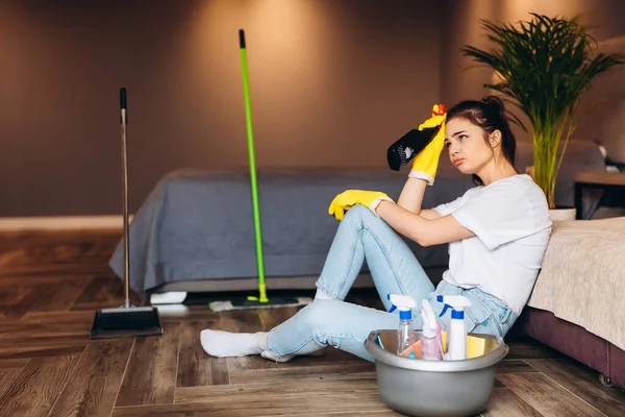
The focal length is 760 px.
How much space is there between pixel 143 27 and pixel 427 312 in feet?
17.0

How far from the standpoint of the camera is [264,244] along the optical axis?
10.6 feet

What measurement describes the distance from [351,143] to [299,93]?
0.62 m

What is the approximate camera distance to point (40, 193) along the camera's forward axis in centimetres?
628

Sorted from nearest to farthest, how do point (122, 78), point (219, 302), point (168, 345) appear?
point (168, 345), point (219, 302), point (122, 78)

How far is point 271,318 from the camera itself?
288 centimetres

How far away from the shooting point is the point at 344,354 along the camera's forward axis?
231cm

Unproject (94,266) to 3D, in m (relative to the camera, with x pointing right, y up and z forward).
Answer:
(-1.20, -0.32, 4.21)

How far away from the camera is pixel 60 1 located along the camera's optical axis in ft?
20.4

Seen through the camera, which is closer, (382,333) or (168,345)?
(382,333)

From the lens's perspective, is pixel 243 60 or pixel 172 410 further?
pixel 243 60

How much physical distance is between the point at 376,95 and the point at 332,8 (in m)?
0.83

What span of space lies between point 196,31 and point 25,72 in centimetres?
143

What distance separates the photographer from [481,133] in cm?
200

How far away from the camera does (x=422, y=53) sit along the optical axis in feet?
22.2

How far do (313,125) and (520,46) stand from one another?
151 inches

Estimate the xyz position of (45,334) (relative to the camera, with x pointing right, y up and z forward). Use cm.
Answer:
(-93, -44, 264)

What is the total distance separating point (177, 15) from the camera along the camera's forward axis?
6336 millimetres

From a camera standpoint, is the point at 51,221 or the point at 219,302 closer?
the point at 219,302

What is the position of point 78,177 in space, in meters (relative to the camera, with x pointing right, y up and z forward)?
(-1.93, 0.25, 6.30)

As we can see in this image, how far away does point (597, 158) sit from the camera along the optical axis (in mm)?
3674

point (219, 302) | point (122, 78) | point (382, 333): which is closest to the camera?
point (382, 333)

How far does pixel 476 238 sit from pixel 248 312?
4.23 ft
